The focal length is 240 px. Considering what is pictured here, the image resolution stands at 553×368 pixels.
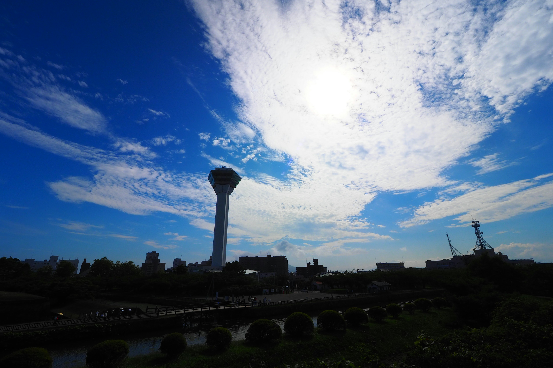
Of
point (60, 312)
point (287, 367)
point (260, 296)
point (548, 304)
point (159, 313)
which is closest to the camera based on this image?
point (287, 367)

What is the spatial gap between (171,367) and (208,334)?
10.7 feet

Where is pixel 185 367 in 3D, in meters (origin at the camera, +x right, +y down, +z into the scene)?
(-5.29, 10.69, 14.08)

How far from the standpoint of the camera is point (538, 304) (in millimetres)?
16766

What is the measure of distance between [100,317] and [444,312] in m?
39.2

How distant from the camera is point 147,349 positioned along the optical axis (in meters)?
18.3

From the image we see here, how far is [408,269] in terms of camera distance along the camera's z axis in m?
65.8

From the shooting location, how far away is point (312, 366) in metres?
7.80

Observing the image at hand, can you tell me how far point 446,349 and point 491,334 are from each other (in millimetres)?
3601

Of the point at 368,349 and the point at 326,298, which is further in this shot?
the point at 326,298

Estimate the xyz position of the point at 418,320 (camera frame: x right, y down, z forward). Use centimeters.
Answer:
(1550, 1488, 2639)

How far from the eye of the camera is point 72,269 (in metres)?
74.3

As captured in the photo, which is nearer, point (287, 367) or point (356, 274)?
point (287, 367)

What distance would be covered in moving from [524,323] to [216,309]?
27.0m

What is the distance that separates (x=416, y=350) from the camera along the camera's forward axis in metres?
9.61

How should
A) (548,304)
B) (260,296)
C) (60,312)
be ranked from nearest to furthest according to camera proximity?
(548,304) → (60,312) → (260,296)

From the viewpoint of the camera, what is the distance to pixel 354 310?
23484mm

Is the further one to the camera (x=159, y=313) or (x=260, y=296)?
(x=260, y=296)

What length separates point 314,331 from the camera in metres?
21.2

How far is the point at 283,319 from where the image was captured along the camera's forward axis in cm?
2998

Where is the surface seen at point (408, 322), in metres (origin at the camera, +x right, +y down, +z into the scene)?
(13.83, 14.44, 25.33)

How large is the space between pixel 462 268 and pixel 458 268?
28.0 feet

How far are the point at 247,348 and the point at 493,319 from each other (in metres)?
17.4
